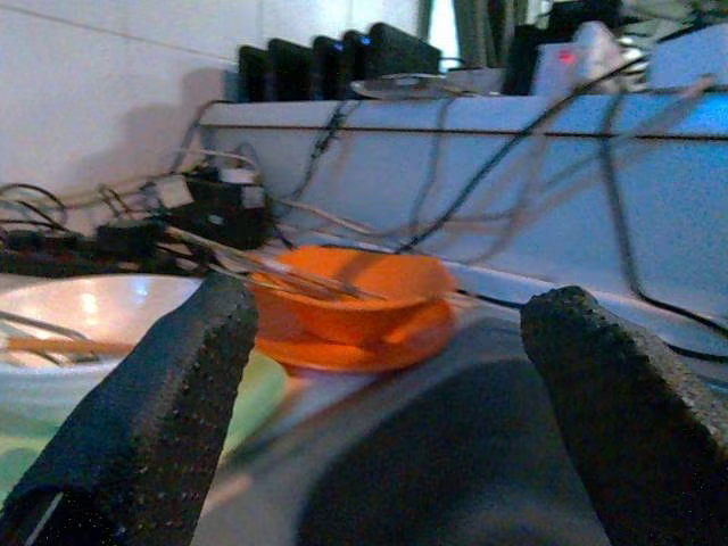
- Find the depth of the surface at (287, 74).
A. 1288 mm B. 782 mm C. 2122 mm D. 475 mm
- B.
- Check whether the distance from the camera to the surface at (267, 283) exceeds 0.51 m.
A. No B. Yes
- A.
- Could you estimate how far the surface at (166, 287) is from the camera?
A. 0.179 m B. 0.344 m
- B.
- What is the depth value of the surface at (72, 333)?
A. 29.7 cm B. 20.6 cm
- A.
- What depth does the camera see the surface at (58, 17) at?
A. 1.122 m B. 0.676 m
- B.
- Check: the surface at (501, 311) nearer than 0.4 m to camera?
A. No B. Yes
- A.
